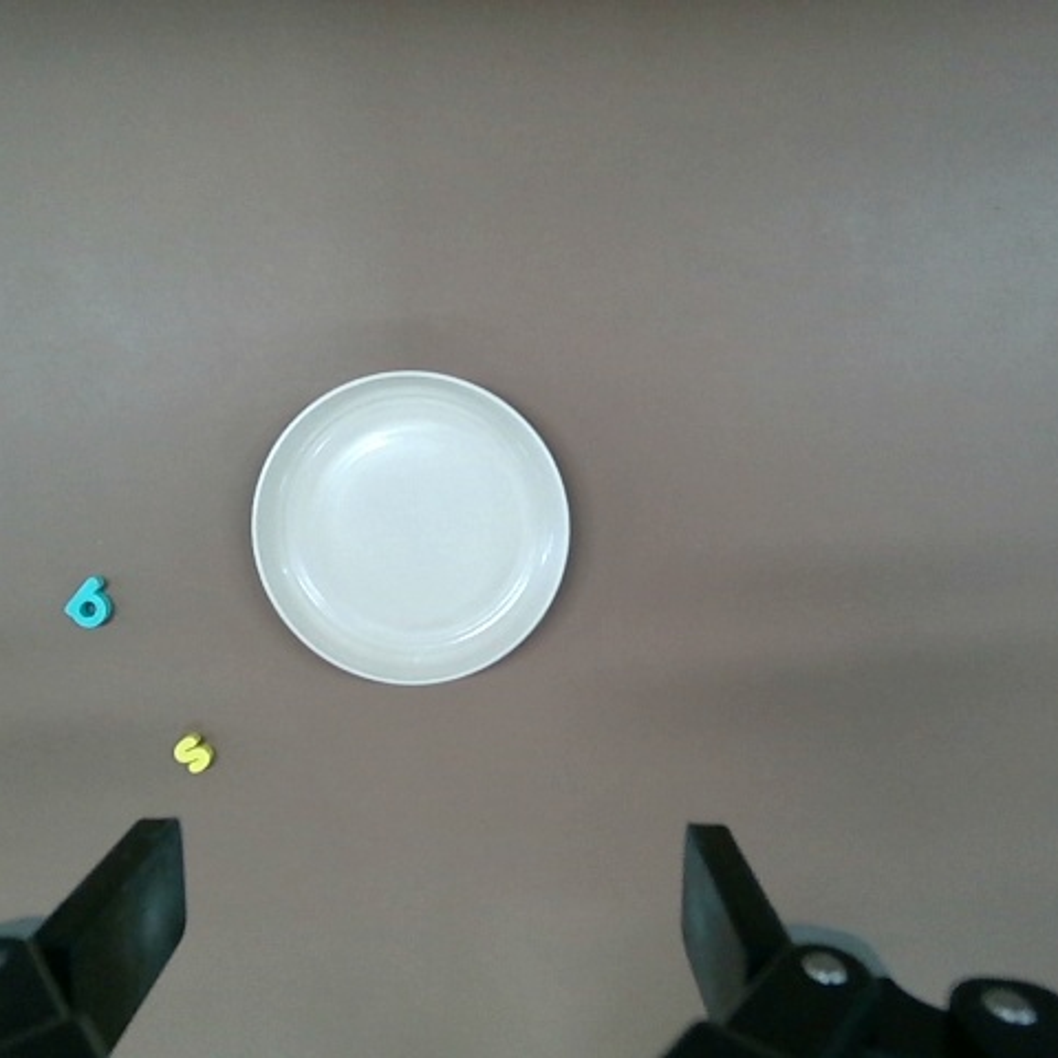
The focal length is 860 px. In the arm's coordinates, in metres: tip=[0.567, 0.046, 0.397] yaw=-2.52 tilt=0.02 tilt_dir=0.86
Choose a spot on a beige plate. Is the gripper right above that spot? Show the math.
Beige plate: pixel (408, 525)
Where the gripper would land: (484, 552)
Gap right in the picture ≈ -0.049 m
Gap up in the picture ≈ 0.017 m
Picture right, in the arm's axes = (cos(yaw), sin(yaw)) = (cos(-2.52), sin(-2.52)) = (-0.813, -0.582)
Picture up, in the arm's axes = (-sin(yaw), cos(yaw)) = (0.582, -0.813)
Move = gap right × picture right + gap up × picture up = -0.049 × (-0.813, -0.582) + 0.017 × (0.582, -0.813) = (0.050, 0.015) m
Target = tip + move = (0.567, 0.046) + (0.050, 0.015) = (0.617, 0.061) m
Length of the move = √(0.050² + 0.015²) = 0.052 m
Lined up (within 0.02 m)? 0.052 ≥ 0.02, so no
